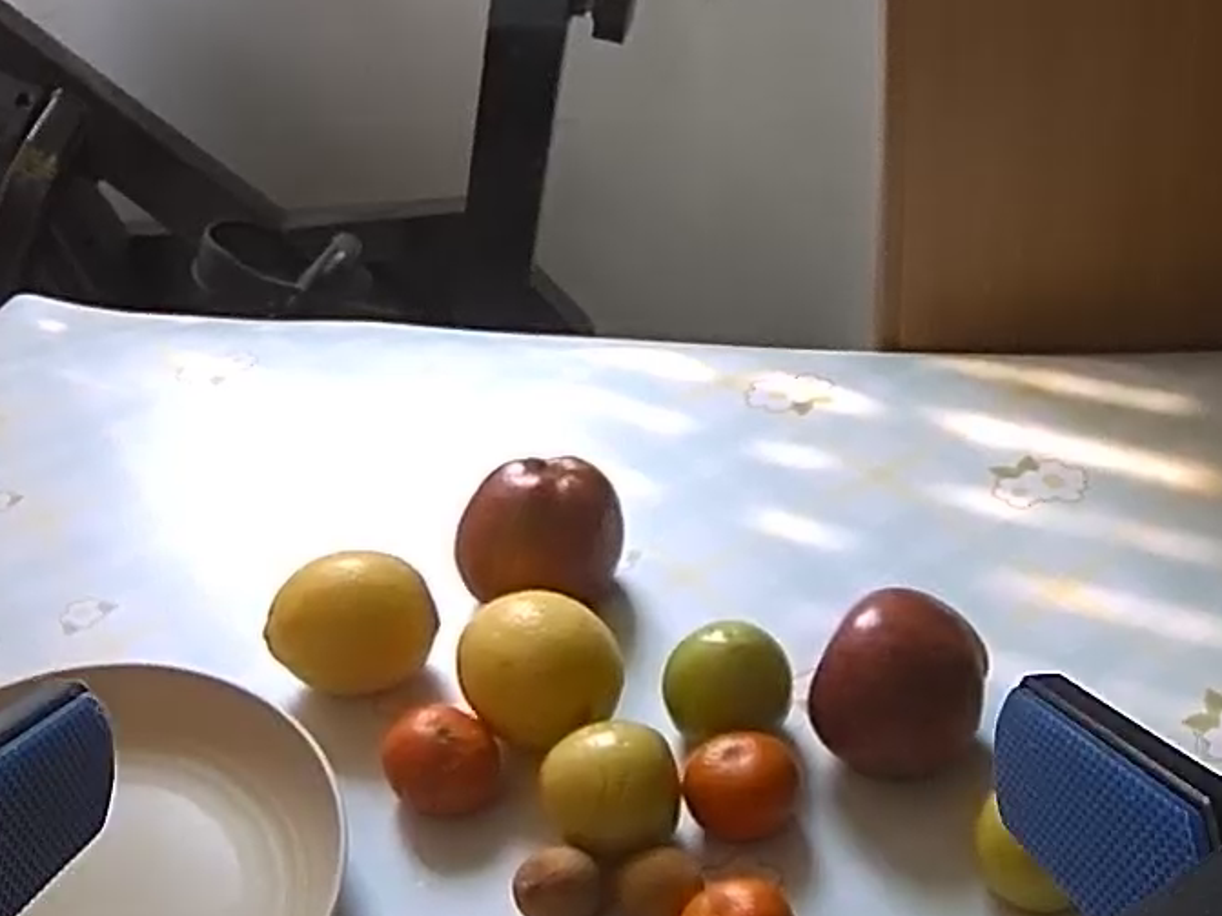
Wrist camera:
How broad is the smaller tangerine located at <742, 778>? Tell me briefly. Answer: About 3.9 centimeters across.
How far apart, point to point, are the beige plate located at <195, 909> and the smaller tangerine located at <742, 778>? Tell me briefly. Answer: About 19.1 centimeters.
Need depth of the beige plate from the camera. Answer in a sentence. Answer: I'd estimate 42.9 centimeters.
